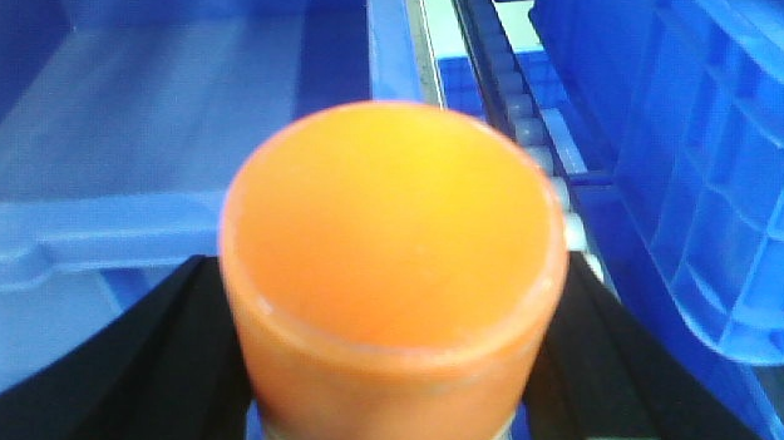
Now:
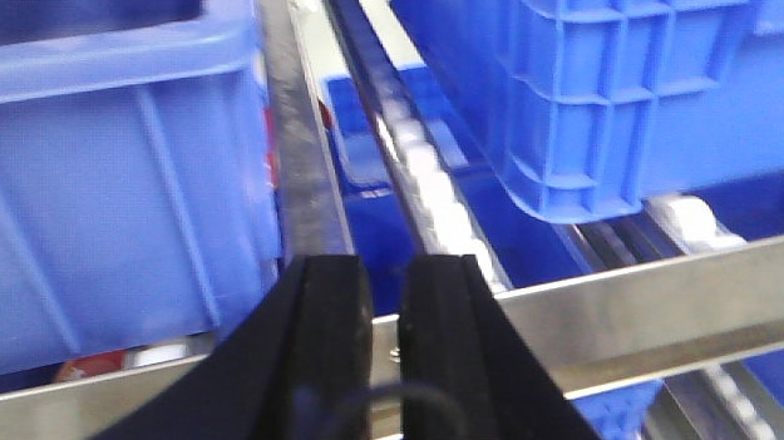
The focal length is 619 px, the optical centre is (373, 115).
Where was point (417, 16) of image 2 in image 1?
[567, 46]
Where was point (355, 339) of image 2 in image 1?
on the gripper
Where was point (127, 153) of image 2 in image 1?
hidden
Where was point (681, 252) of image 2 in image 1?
out of view
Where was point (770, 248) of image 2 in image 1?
out of view
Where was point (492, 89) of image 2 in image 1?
[668, 178]
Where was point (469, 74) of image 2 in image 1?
[636, 144]
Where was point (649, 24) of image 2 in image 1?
out of view
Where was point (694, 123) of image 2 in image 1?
out of view
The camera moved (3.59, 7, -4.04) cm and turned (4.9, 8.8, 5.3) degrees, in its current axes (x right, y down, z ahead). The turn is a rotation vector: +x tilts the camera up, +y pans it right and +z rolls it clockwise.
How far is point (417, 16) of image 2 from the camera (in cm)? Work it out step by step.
Same point in image 1: (567, 46)
Lens distortion: small
With the camera's turn undone = (567, 46) rotated by (-4.9, -8.8, -5.3) degrees = (461, 88)
Shift in y = 88 - 16 = 72 px
Pixels from centre = 88 - 115 = -27 px
Depth = (focal length * move down - pixels from centre * move ahead) / shift = (619 * 7 - (-27) * (-4.04)) / 72 = (4333 - 109.08) / 72 = 4223.92 / 72 = 58.7 cm
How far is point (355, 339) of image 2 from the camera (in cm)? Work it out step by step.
Same point in image 1: it moves with the camera, so can't triangulate
Depth ~ 9.2 cm
